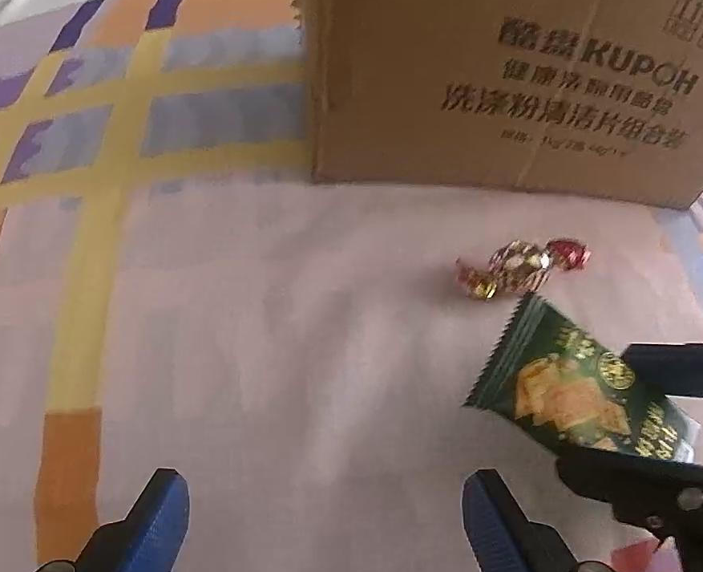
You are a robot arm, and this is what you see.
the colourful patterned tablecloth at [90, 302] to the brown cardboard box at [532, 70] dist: 202mm.
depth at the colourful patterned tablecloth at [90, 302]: 181mm.
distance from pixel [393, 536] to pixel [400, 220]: 133mm.
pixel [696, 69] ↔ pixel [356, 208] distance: 176mm.
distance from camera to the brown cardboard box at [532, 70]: 177mm.
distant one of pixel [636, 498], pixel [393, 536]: Pixel [393, 536].
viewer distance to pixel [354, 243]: 209mm.
